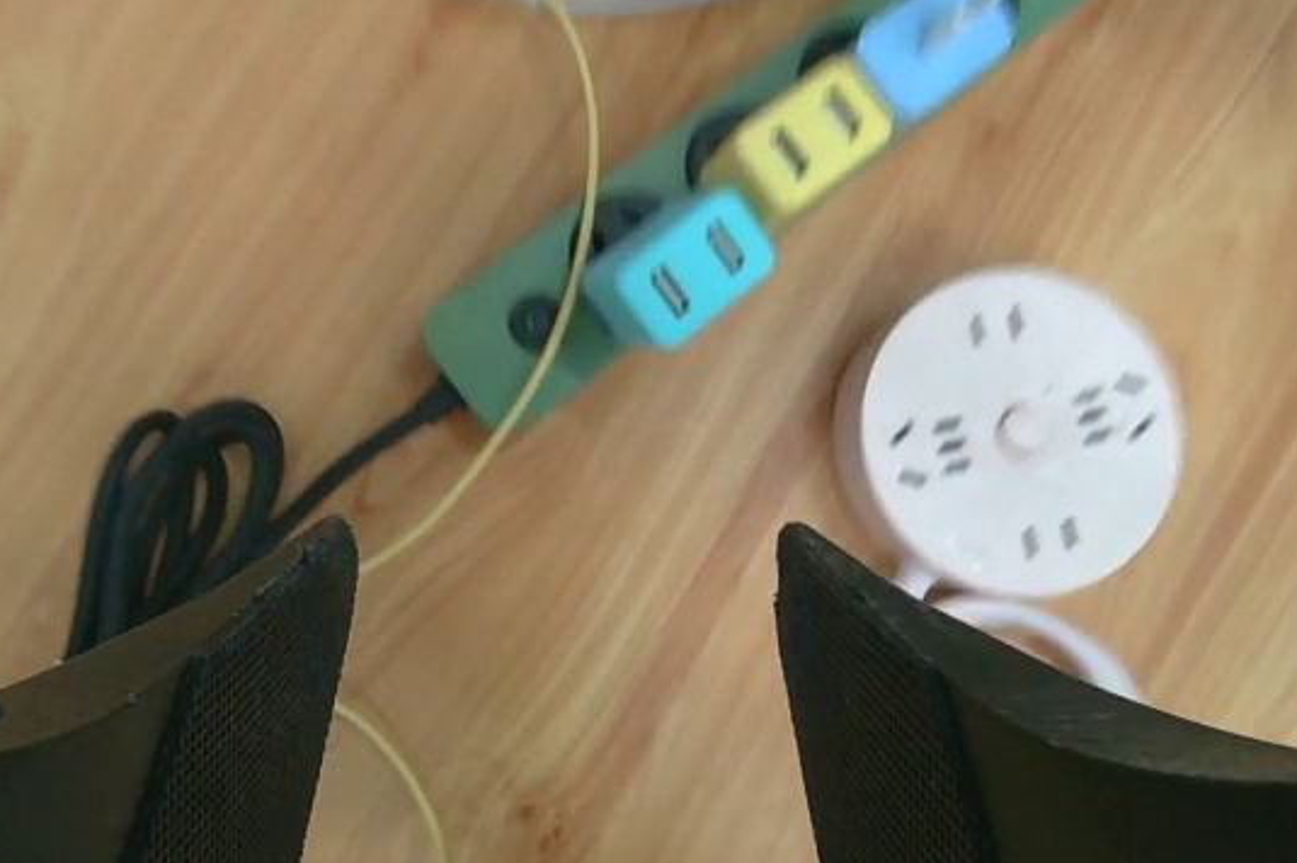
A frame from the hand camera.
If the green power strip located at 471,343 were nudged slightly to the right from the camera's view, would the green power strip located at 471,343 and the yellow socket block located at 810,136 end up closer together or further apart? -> closer together
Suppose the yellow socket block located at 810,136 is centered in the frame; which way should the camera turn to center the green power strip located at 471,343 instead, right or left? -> left
